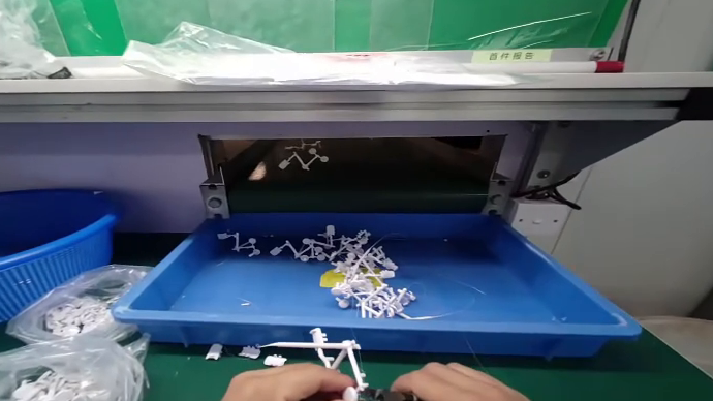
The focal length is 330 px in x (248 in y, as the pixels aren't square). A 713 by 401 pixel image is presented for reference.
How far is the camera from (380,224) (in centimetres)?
71.6

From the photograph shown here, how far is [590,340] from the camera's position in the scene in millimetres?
374

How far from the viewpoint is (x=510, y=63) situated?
502mm

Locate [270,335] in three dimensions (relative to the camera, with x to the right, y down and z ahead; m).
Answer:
(-0.107, 0.223, 0.390)

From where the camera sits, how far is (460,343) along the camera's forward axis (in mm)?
353

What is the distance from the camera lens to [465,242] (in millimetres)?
656

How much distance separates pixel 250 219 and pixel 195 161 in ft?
0.666

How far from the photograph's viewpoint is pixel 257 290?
1.583 feet

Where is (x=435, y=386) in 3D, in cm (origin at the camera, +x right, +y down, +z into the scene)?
(5.8, 18.2, 24.2)

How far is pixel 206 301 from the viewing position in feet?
1.458

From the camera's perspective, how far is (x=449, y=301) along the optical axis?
0.489 m

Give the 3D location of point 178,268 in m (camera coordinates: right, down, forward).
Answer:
(-0.268, 0.136, 0.459)

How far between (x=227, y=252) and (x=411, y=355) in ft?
1.265

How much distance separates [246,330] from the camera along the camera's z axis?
383 mm
